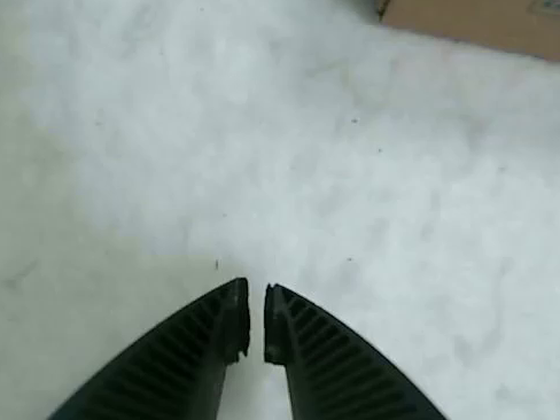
| depth of the spot at pixel column 357, row 224 | 5.3 inches |
| estimated depth of the spot at pixel column 99, row 207 | 5.3 inches |
| viewer distance to the spot at pixel column 90, row 282 | 5.2 inches |
